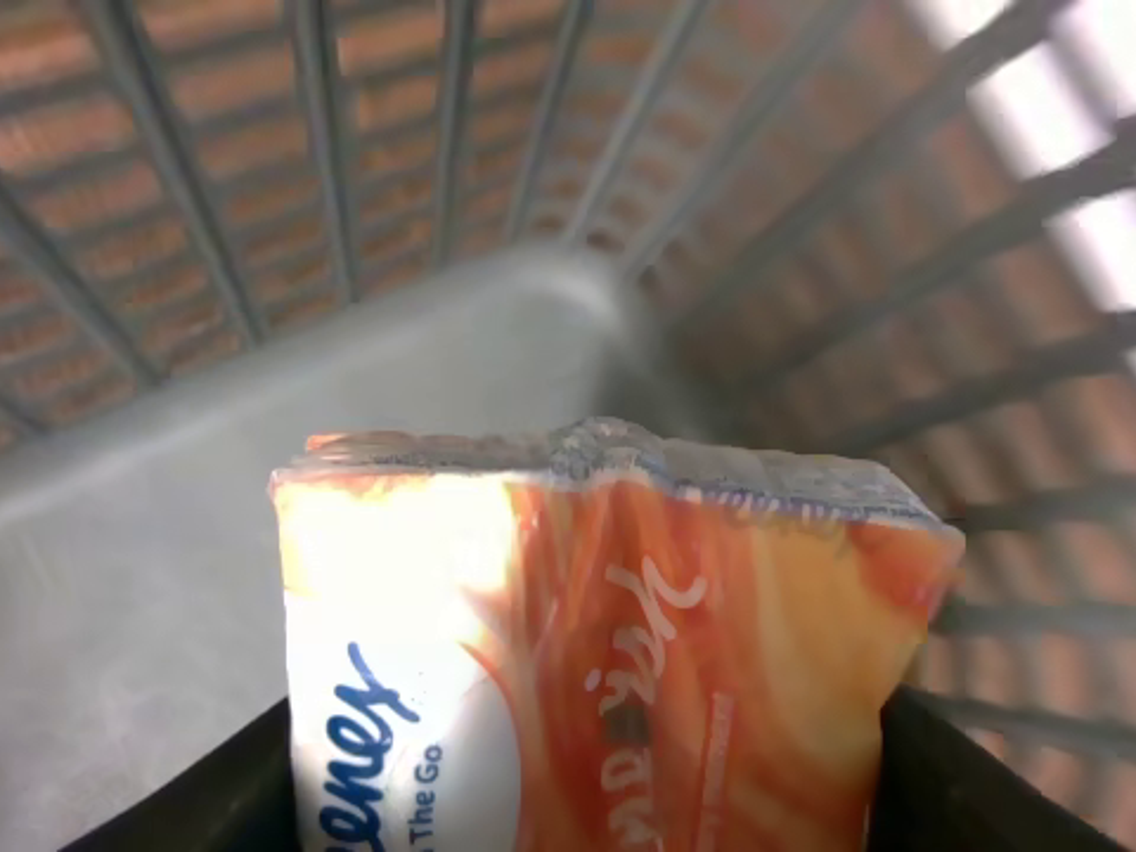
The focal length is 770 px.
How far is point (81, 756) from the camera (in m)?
0.244
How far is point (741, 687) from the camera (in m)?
0.072
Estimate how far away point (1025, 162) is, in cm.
17.0
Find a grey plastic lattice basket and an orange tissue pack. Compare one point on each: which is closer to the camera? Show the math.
Grey plastic lattice basket: at (931, 228), depth ≈ 19.7 cm
Orange tissue pack: at (611, 611), depth ≈ 7.0 cm
Depths: 7.0 < 19.7
Closer: orange tissue pack
